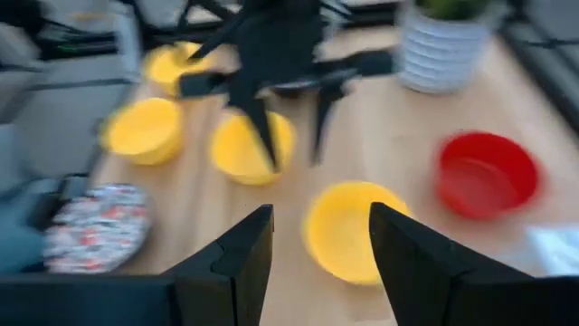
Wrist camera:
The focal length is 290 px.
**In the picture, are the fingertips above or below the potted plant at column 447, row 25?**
The fingertips appear below the potted plant at column 447, row 25 in the picture.

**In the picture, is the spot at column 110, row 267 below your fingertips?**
Yes.

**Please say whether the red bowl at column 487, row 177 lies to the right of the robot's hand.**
yes

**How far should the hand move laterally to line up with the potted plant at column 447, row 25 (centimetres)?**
Maybe 20 cm right.

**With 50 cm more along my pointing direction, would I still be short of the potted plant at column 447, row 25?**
no

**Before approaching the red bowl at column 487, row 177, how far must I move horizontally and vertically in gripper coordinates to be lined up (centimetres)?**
Move 25 cm right and 10 cm down.

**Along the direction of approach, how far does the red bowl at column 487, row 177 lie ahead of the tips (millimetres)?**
Still 260 mm.

